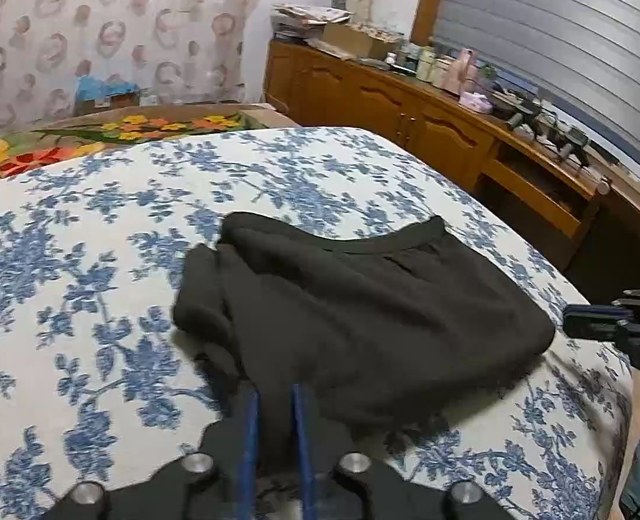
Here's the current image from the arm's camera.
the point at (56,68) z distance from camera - 127.8 cm.
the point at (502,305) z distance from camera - 21.4 cm.
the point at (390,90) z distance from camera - 145.2 cm.
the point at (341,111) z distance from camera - 170.8 cm.
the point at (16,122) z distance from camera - 127.5 cm.
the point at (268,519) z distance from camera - 11.4 cm.
